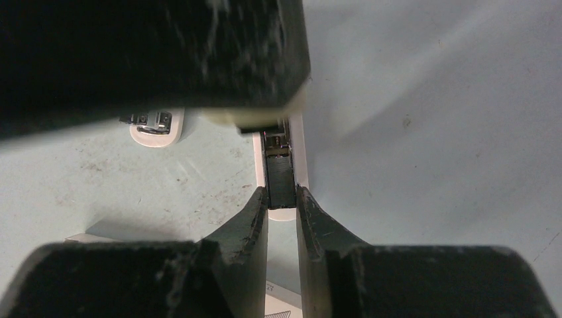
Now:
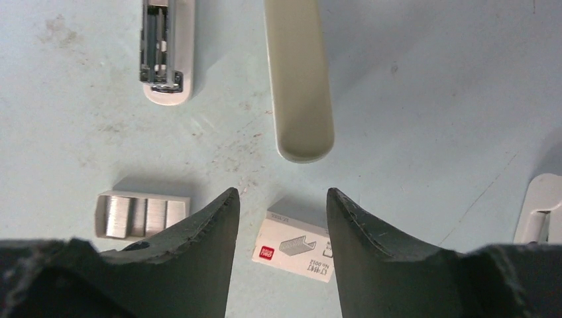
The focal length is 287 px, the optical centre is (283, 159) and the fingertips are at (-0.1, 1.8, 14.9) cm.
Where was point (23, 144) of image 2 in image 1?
[4, 176]
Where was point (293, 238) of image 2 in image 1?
[275, 313]
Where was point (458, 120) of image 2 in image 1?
[483, 185]
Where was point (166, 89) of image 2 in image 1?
[153, 130]
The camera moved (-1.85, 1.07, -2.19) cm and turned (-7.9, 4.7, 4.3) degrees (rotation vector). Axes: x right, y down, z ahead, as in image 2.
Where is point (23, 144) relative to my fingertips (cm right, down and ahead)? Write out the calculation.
In image 1: (4, 176)
Lens distortion: small
With the camera's turn undone = (4, 176) rotated by (7.9, -4.7, -4.3) degrees = (-44, 160)
Parallax in x = -44 − 23 = -67 px
Pixels from centre = -44 − 283 = -327 px
Depth = (focal length × move right − pixels from centre × move ahead) / parallax = (287 × (-1.85) − (-327) × (-2.19)) / (-67) = (-530.95 − 716.13) / (-67) = -1247.08 / (-67) = 18.6 cm
Right of the camera ≈ -17.1 cm
Down from the camera ≈ -1.0 cm
From the fingertips = (right, down, depth) − fingertips = (-17.1, -1.0, 18.6) − (-0.1, 1.8, 14.9) = (-17.0, -2.8, 3.7) cm
Would the fingertips close on that exact spot? no
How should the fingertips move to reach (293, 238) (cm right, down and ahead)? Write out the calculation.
In image 1: (275, 313)
Lens distortion: small
With the camera's turn undone = (275, 313) rotated by (7.9, -4.7, -4.3) degrees = (262, 267)
Parallax in x = 262 − 293 = -31 px
Pixels from centre = 262 − 283 = -21 px
Depth = (focal length × move right − pixels from centre × move ahead) / parallax = (287 × (-1.85) − (-21) × (-2.19)) / (-31) = (-530.95 − 45.99) / (-31) = -576.94 / (-31) = 18.6 cm
Right of the camera = (x − centre x) × depth / focal length = (293 − 283) × 18.6 / 287 = 0.6 cm
Down from the camera = (y − centre y) × depth / focal length = (238 − 159) × 18.6 / 287 = 5.1 cm
From the fingertips = (right, down, depth) − fingertips = (0.6, 5.1, 18.6) − (-0.1, 1.8, 14.9) = (0.7, 3.3, 3.7) cm
Would the fingertips close on that exact spot? no
